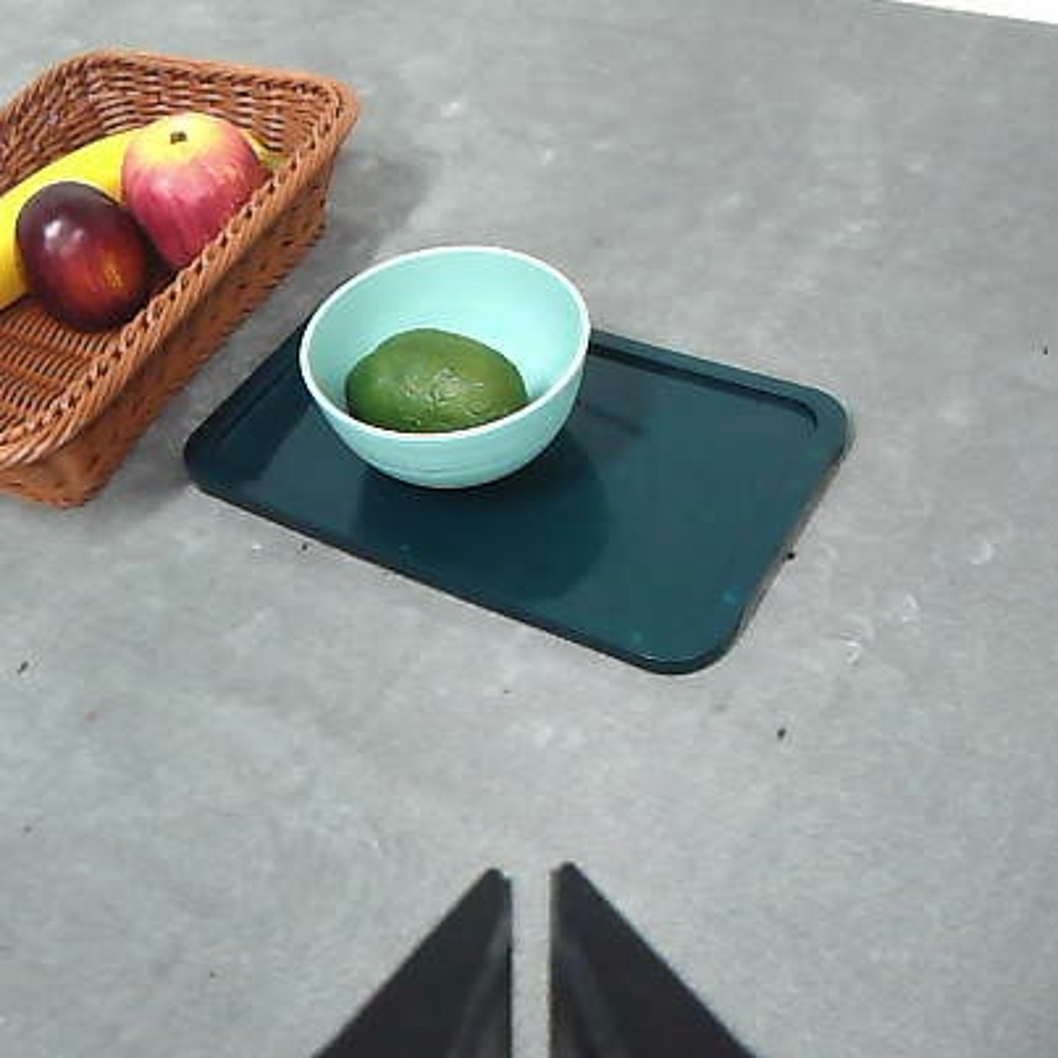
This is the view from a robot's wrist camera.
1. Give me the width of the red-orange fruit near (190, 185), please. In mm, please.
around 68mm
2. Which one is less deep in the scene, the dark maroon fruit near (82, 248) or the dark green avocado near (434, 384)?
the dark green avocado
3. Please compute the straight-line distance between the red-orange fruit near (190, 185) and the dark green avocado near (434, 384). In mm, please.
around 181mm
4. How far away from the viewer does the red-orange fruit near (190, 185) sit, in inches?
around 22.1in
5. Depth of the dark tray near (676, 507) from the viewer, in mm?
around 495mm
